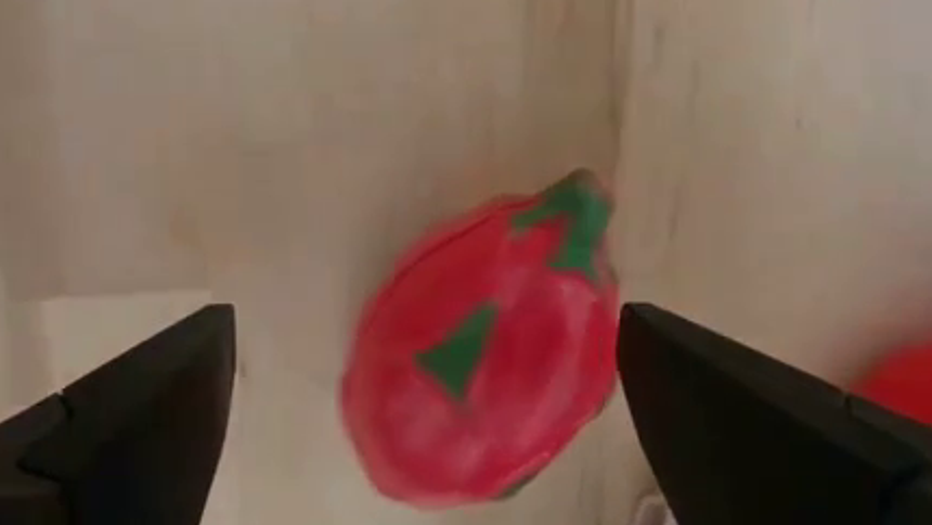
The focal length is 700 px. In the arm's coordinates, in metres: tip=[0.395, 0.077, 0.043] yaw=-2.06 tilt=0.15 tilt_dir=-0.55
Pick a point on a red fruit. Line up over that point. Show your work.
Red fruit: at (480, 376)
Going straight down, the gripper lands at: (430, 285)
Error right in the image ≈ 0.008 m
Error up in the image ≈ -0.014 m
Image right, in the arm's axes = (cos(yaw), sin(yaw)) = (cos(-2.06), sin(-2.06)) = (-0.470, -0.883)
Image up, in the arm's axes = (-sin(yaw), cos(yaw)) = (0.883, -0.470)
Move = error right × image right + error up × image up = 0.008 × (-0.470, -0.883) + (-0.014) × (0.883, -0.470) = (-0.016, 0.000) m
Target = tip + move = (0.395, 0.077) + (-0.016, 0.000) = (0.379, 0.077) m
Distance to move = √((-0.016)² + 0.000²) = 0.016 m
Lined up to begin with (within 0.02 m)? 0.016 < 0.02, so yes
